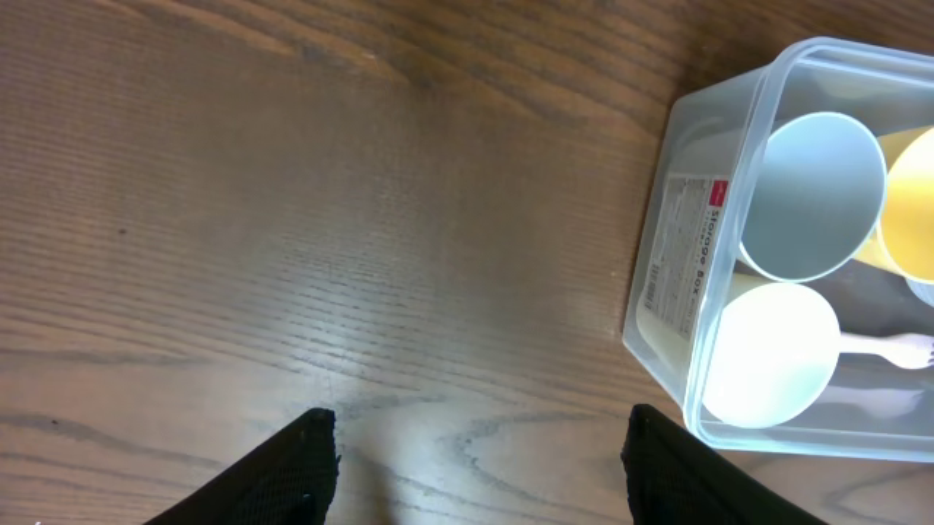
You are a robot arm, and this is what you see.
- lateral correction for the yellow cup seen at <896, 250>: Right.
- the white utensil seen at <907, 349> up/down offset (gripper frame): 0.130 meters down.
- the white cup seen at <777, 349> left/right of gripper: Right.
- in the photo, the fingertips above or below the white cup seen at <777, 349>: Below.
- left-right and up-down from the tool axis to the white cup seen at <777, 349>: 0.149 meters to the right, 0.065 meters down.
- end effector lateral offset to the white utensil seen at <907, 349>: 0.310 meters to the right.
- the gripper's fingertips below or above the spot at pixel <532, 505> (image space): Above.
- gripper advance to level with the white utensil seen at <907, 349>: 0.203 meters.
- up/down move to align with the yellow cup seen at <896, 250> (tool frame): 0.022 meters down.
